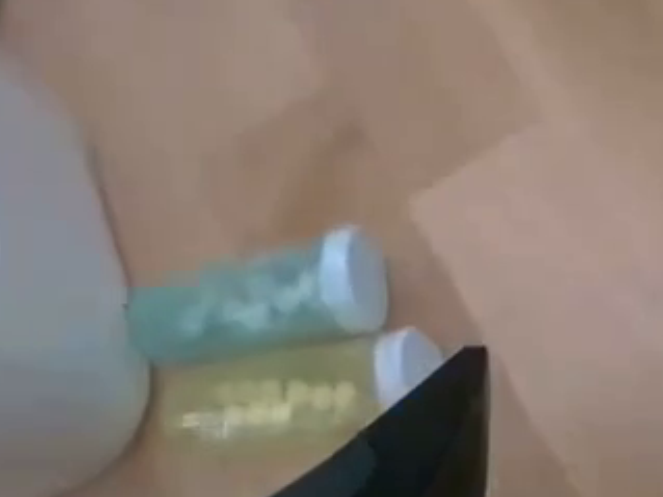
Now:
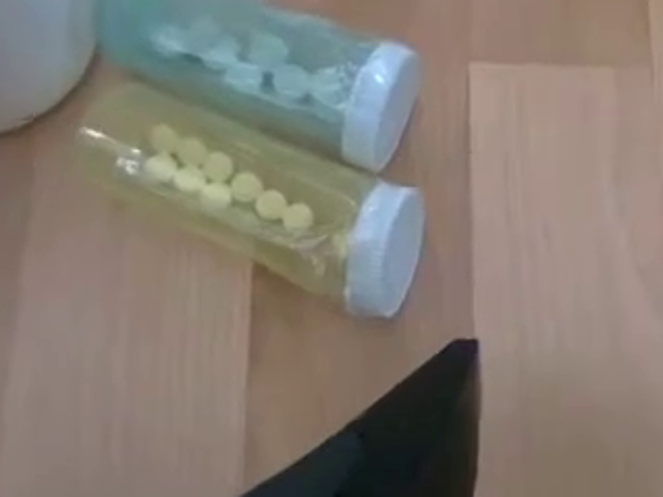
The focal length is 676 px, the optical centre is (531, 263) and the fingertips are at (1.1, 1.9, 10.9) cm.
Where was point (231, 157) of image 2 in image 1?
[276, 378]
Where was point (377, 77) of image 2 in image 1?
[335, 262]
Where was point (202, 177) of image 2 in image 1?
[265, 406]
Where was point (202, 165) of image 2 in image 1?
[260, 397]
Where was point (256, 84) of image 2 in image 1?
[265, 316]
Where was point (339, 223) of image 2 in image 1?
[368, 384]
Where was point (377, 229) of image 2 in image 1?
[392, 375]
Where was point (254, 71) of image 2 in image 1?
[259, 308]
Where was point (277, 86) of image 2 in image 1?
[279, 309]
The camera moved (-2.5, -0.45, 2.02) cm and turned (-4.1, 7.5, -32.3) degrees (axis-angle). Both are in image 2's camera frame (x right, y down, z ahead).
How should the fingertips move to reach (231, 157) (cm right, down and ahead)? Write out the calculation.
In image 1: (276, 378)
Lens distortion: small
Corrected for the turn = (276, 378) rotated by (4.1, -7.5, 32.3) degrees = (164, 149)
Shift in x = 164 - 231 = -67 px
Pixels from centre = 164 - 531 = -367 px
Depth = (focal length * move right - pixels from centre * move ahead) / shift = (676 * (-2.5) - (-367) * 2.02) / (-67) = (-1690 - (-741.34)) / (-67) = -948.66 / (-67) = 14.2 cm
Right of the camera = (x - centre x) * depth / focal length = (231 - 531) * 14.2 / 676 = -6.3 cm
Down from the camera = (y - centre y) * depth / focal length = (157 - 263) * 14.2 / 676 = -2.2 cm
Offset = (right, down, depth) - fingertips = (-6.3, -2.2, 14.2) - (1.1, 1.9, 10.9) = (-7.4, -4.1, 3.3) cm
If I closed now, would that point be between the fingertips? no
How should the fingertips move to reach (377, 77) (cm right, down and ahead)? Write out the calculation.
In image 1: (335, 262)
Lens distortion: small
Corrected for the turn = (335, 262) rotated by (4.1, -7.5, 32.3) degrees = (284, 79)
Shift in x = 284 - 377 = -93 px
Pixels from centre = 284 - 531 = -247 px
Depth = (focal length * move right - pixels from centre * move ahead) / shift = (676 * (-2.5) - (-247) * 2.02) / (-93) = (-1690 - (-498.94)) / (-93) = -1191.06 / (-93) = 12.8 cm
Right of the camera = (x - centre x) * depth / focal length = (377 - 531) * 12.8 / 676 = -2.9 cm
Down from the camera = (y - centre y) * depth / focal length = (77 - 263) * 12.8 / 676 = -3.5 cm
Offset = (right, down, depth) - fingertips = (-2.9, -3.5, 12.8) - (1.1, 1.9, 10.9) = (-4.0, -5.4, 1.9) cm
If I closed now, would that point be between the fingertips? no
